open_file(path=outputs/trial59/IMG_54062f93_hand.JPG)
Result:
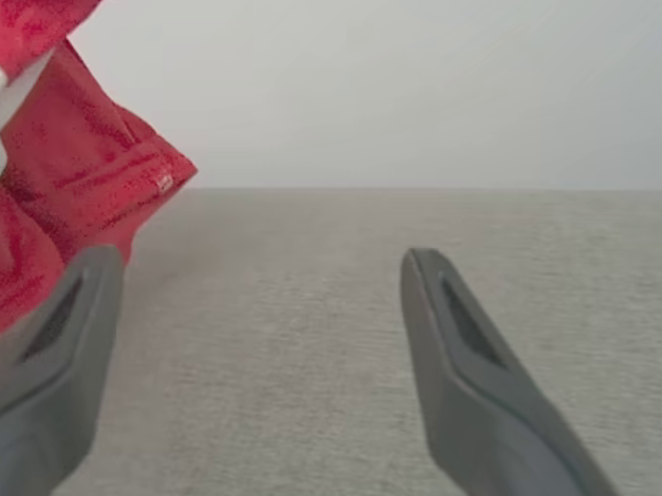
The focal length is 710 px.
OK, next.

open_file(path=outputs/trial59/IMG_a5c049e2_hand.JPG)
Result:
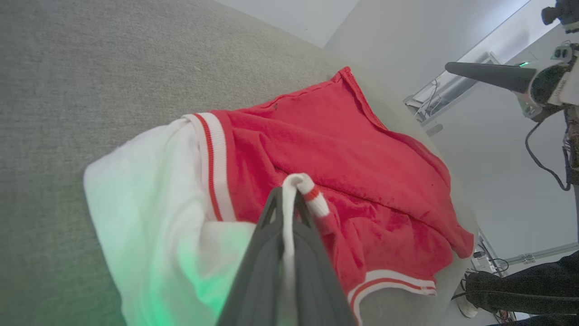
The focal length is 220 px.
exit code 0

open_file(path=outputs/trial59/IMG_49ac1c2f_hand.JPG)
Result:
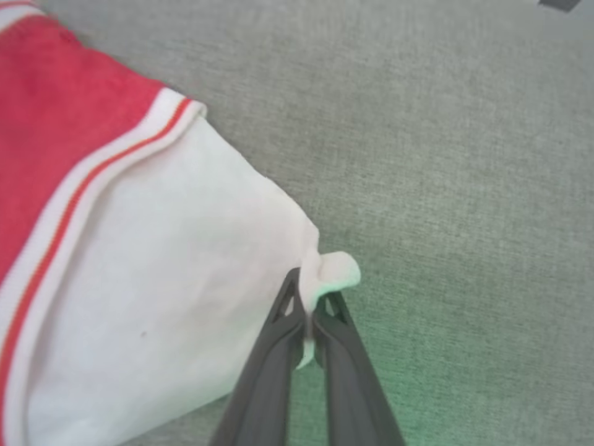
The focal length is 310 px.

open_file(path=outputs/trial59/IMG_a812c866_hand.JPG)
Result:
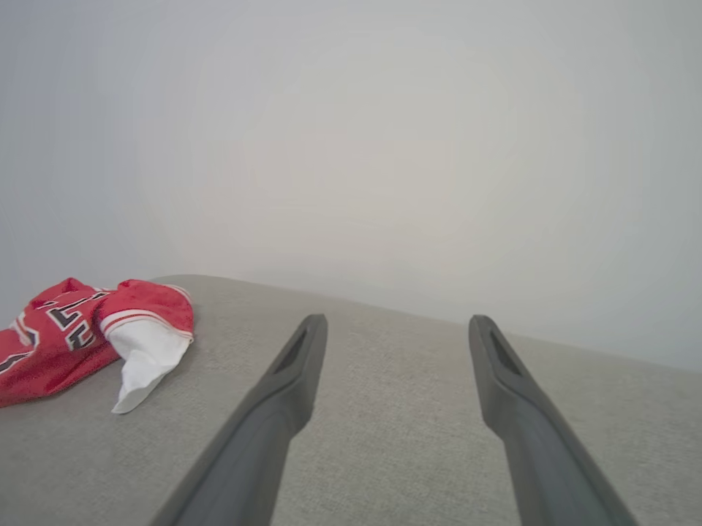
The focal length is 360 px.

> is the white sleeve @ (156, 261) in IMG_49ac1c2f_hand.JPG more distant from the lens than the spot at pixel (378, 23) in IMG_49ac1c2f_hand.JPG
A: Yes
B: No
B
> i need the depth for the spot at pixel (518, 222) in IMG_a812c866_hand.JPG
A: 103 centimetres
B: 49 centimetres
B
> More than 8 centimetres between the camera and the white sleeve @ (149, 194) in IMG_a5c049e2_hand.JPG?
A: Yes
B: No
A
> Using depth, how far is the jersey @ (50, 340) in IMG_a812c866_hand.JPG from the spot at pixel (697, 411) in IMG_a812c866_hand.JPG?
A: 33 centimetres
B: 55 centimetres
B
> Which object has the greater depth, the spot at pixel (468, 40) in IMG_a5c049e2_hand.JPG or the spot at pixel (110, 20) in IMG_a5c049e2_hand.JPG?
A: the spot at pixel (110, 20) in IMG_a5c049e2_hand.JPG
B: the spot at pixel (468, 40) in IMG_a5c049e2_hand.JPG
B
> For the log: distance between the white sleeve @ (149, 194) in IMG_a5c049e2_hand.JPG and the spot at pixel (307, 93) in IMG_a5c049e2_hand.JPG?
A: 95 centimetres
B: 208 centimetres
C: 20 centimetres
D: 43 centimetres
C
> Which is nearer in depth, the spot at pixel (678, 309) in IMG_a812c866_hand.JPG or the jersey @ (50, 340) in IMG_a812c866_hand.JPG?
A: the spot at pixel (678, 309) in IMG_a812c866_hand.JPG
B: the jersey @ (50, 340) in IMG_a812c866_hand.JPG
B
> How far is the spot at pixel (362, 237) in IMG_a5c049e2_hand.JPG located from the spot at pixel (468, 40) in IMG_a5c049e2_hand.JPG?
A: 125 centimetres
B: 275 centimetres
A
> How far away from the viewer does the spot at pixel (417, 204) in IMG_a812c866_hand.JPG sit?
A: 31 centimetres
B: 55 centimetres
B
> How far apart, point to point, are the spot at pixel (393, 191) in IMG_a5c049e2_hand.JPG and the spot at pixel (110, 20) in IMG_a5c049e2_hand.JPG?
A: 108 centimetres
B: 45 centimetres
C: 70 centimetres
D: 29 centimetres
D
